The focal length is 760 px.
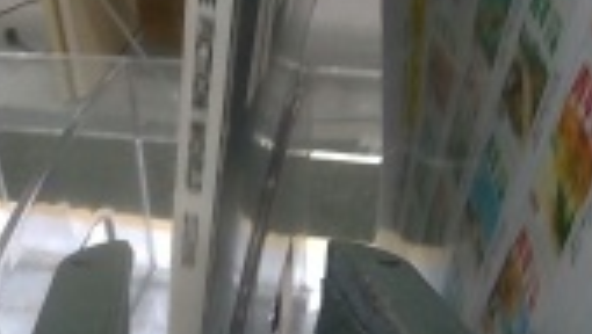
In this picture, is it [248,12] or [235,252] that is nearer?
[248,12]

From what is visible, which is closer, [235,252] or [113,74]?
[235,252]

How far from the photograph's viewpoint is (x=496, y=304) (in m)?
0.17

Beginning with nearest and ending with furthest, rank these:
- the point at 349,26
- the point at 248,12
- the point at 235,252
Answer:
the point at 248,12 → the point at 235,252 → the point at 349,26

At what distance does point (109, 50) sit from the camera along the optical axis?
6.103ft

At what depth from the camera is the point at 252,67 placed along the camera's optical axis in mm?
133

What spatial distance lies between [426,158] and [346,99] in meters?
0.08

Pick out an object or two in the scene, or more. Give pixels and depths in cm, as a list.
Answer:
- thin purple-spined magazine [214, 234]: 13.2 cm

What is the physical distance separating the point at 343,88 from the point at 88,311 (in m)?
0.25

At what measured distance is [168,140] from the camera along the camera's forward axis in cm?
34.7

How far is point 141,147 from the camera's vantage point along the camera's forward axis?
348 millimetres

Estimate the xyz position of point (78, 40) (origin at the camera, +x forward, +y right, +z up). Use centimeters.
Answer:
(172.8, -50.2, 29.4)

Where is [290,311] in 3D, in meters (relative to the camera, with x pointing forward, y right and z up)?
(0.360, -0.003, -0.069)

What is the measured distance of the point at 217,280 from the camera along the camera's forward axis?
0.484ft

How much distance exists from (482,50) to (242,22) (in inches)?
4.03

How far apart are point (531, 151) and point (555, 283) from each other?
0.03 metres

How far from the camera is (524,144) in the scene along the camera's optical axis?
16.6cm

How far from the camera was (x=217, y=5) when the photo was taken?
0.342 ft
